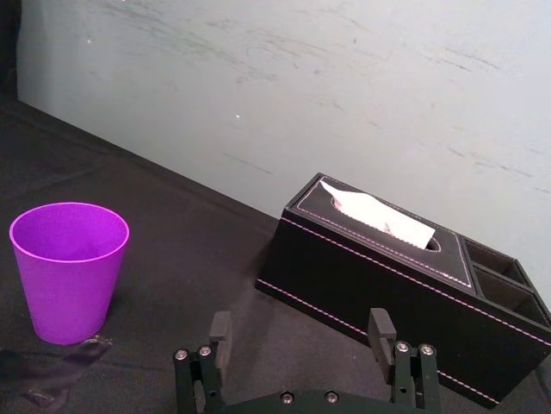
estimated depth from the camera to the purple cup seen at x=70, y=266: 186 millimetres
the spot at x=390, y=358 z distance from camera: 150 millimetres
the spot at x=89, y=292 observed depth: 207 millimetres
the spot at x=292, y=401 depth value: 119 millimetres
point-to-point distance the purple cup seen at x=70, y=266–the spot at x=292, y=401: 142 millimetres
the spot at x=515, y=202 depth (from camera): 616 millimetres
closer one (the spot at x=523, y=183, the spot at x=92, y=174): The spot at x=92, y=174
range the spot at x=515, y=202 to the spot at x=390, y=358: 610 millimetres
